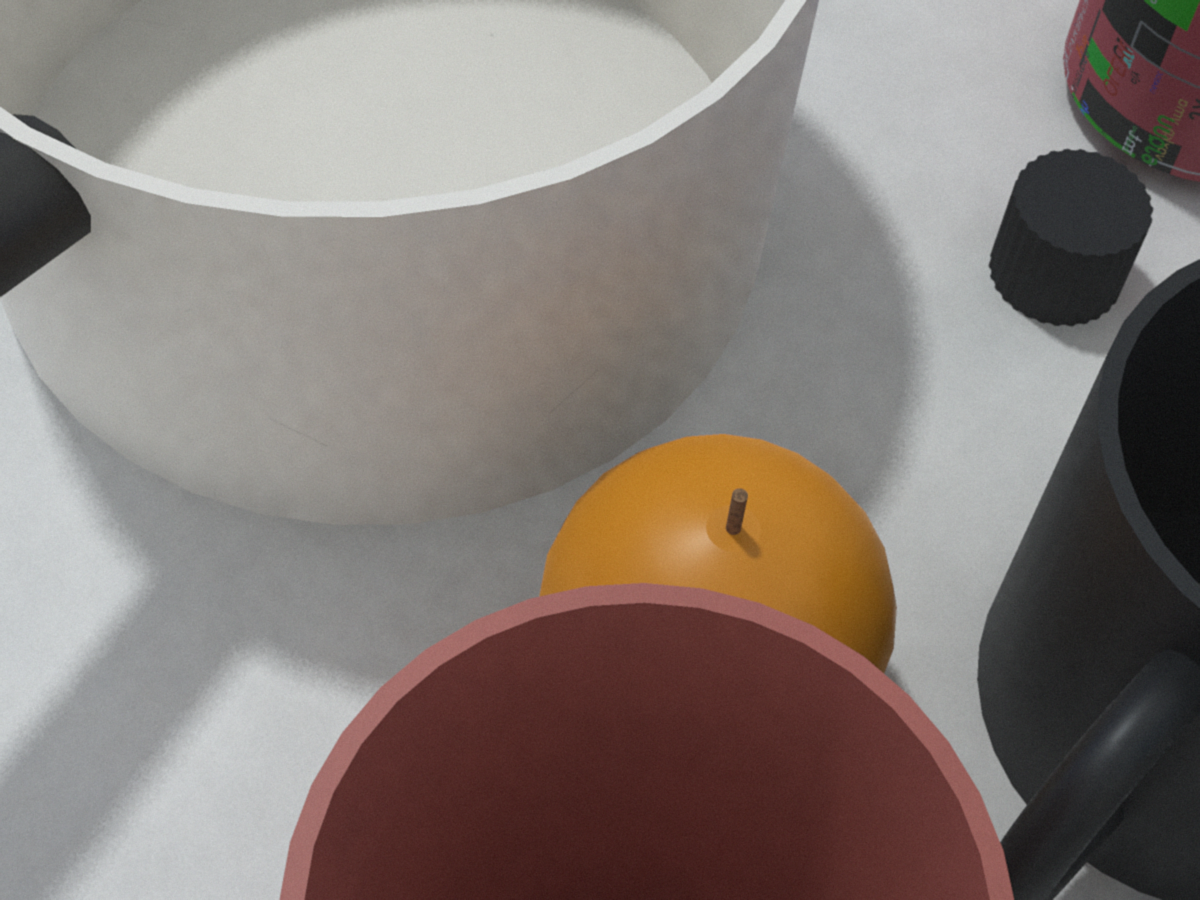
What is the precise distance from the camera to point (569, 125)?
0.42 metres

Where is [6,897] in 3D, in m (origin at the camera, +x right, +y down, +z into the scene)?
(-0.101, 0.076, 0.320)

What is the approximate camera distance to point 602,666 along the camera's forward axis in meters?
0.26

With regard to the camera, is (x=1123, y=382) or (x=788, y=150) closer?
(x=1123, y=382)

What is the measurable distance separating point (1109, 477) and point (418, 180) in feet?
0.60

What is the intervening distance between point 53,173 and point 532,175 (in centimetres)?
7.3

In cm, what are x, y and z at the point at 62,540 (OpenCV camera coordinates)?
(-10.2, 1.7, 35.8)

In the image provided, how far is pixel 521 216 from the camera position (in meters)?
0.29

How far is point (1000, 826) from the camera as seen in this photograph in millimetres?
335

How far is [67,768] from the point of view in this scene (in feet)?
1.09

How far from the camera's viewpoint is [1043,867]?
0.883 ft

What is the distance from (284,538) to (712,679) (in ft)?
0.41

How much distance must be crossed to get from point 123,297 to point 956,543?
0.538 ft

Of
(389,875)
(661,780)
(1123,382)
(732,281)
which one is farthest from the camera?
(732,281)

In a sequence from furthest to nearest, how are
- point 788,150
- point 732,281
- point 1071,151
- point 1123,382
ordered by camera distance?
1. point 788,150
2. point 1071,151
3. point 732,281
4. point 1123,382

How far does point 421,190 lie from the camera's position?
1.325 ft

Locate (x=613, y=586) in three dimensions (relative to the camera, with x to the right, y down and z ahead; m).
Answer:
(0.002, 0.018, 0.252)

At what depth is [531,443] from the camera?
35.1 centimetres

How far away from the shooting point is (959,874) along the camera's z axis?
24.0cm

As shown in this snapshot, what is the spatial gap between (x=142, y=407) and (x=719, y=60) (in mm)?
153

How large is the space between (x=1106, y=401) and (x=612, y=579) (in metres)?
0.08

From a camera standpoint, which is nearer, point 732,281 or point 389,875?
point 389,875
